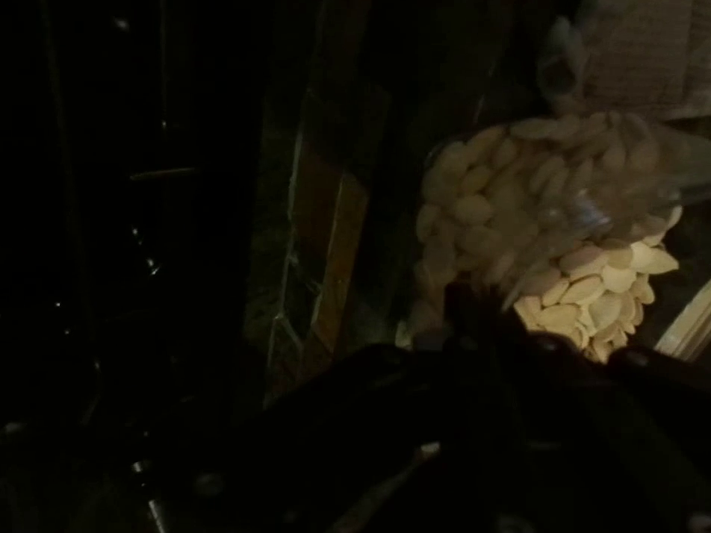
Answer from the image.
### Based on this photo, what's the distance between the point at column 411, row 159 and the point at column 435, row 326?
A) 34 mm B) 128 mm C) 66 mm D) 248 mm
C) 66 mm

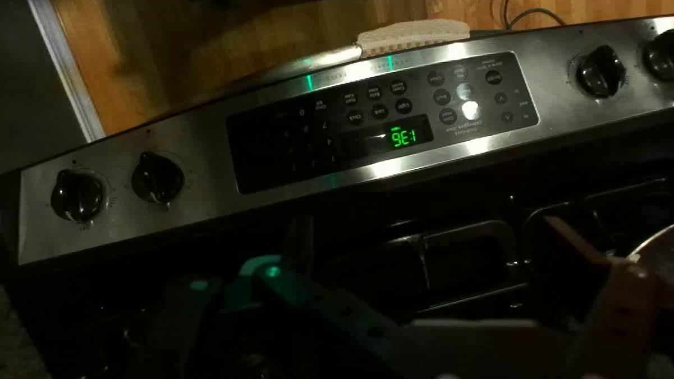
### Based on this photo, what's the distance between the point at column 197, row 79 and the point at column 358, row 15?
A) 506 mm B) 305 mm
A) 506 mm

